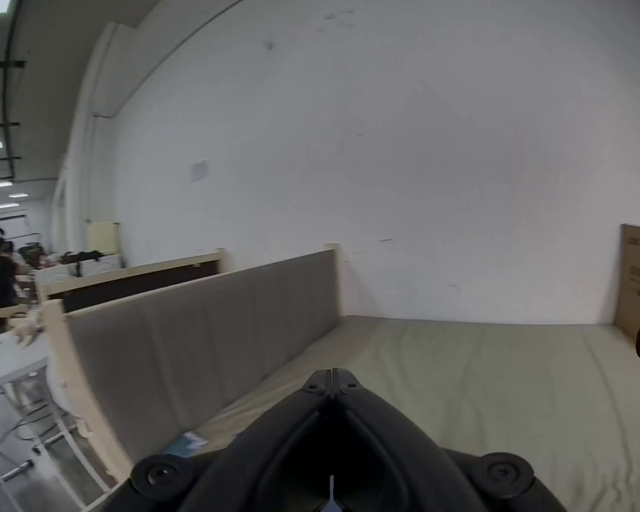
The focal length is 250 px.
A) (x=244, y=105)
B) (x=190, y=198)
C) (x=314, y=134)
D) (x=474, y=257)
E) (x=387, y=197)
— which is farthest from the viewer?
(x=190, y=198)

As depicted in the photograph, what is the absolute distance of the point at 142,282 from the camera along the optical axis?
113.1 centimetres

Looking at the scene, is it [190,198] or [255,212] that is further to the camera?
[190,198]

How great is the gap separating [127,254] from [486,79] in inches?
147.18

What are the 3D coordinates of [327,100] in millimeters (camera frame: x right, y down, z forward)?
(32, -860, 1220)

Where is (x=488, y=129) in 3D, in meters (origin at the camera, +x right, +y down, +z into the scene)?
(0.743, -0.581, 0.864)

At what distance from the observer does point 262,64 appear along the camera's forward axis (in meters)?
1.386

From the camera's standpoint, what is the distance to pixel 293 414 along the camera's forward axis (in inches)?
2.86

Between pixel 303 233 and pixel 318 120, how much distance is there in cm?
63.9

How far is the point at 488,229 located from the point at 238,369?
1101 millimetres

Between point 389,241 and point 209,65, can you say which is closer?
point 389,241

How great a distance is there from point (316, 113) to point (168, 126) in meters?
1.659

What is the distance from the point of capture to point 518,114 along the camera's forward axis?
77.3 cm

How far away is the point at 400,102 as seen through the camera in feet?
3.399

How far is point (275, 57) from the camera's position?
4.371 feet

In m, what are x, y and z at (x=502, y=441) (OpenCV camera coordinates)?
(0.387, 0.390, 0.334)

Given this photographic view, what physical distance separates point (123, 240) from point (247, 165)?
2352 millimetres

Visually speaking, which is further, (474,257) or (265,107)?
(265,107)

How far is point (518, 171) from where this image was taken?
829 mm

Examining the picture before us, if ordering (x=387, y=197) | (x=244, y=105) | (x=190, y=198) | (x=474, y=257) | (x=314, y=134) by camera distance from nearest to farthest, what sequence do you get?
(x=474, y=257) < (x=387, y=197) < (x=314, y=134) < (x=244, y=105) < (x=190, y=198)

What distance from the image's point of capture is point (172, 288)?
0.479 m

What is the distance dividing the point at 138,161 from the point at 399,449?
326.8 centimetres

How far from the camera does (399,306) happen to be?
1171 millimetres
